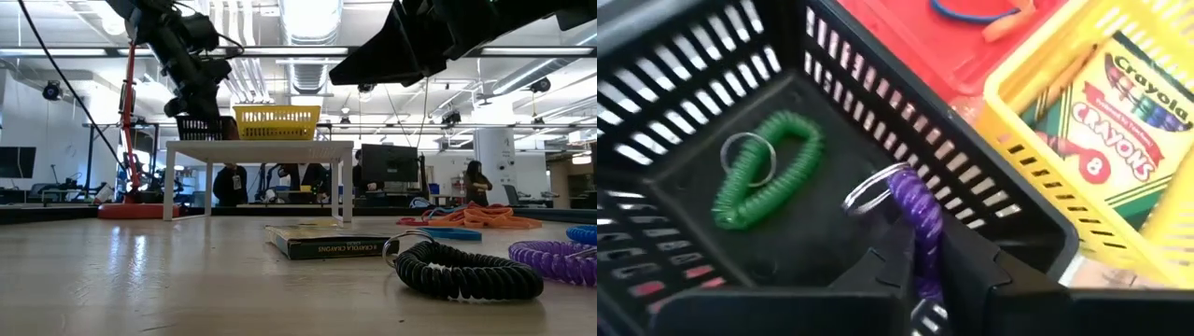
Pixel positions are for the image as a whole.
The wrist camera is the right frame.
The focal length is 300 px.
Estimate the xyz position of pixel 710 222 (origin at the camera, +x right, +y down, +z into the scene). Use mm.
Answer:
(-154, 42, 246)

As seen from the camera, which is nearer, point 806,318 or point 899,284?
point 806,318

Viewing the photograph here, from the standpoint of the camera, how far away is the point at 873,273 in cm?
6.3

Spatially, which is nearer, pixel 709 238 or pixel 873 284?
pixel 873 284

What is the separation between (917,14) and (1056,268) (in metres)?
0.29

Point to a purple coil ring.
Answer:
(917, 210)

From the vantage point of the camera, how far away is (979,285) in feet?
0.21

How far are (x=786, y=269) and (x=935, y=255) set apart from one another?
0.19 m

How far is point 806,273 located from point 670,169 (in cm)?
14.3

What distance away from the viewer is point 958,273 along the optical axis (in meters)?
0.08

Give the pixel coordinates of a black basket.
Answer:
[737,112]

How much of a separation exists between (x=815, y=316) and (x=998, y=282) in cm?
3.9

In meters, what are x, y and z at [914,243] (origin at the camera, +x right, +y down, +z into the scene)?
(0.004, 0.020, 0.082)

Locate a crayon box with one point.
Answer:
(1120, 121)

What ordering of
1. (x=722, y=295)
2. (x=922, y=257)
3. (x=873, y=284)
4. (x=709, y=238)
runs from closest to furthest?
(x=722, y=295), (x=873, y=284), (x=922, y=257), (x=709, y=238)

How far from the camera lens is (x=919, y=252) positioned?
0.10 meters

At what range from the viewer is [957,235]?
0.09m

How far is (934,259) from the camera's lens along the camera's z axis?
0.10 meters

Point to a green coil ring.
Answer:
(770,168)

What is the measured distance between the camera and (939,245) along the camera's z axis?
92 millimetres

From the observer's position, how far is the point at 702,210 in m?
0.25
